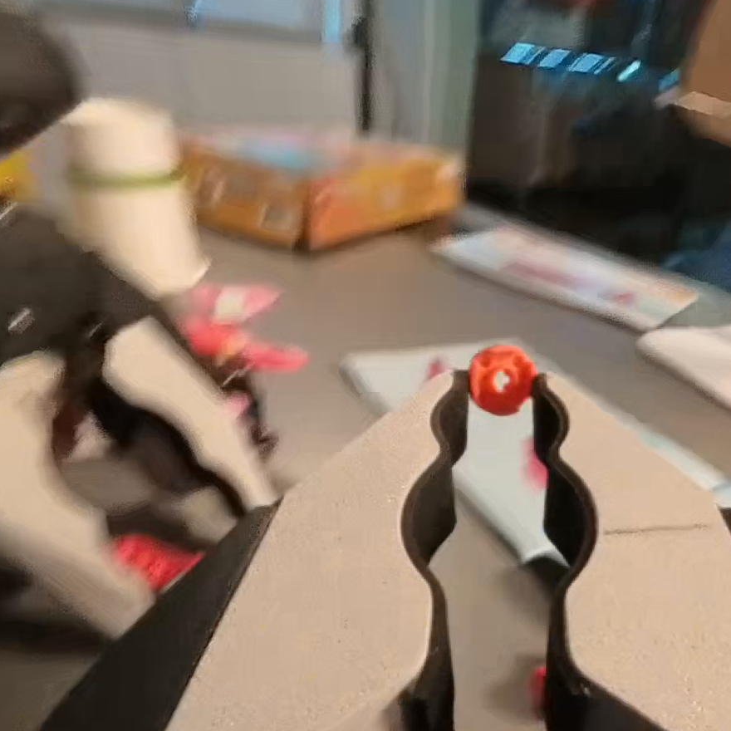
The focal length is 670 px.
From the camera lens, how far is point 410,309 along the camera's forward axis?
0.52m

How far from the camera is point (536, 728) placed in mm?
192

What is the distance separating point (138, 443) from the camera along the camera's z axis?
0.905ft

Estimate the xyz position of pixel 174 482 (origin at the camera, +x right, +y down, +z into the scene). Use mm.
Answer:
(-69, 49, 279)

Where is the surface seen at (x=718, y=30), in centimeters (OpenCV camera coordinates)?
(24.8, -22.7, 44.8)

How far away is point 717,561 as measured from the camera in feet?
0.25

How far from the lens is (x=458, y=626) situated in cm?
23.0

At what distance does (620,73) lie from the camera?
4306mm

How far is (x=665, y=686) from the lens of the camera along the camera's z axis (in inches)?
2.42

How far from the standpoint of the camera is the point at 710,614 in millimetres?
69

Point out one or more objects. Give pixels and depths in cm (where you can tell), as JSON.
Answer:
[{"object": "paper cup", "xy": [129, 193], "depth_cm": 49.6}, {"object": "orange box", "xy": [319, 185], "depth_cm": 61.5}, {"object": "red assembly", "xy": [150, 557]}]
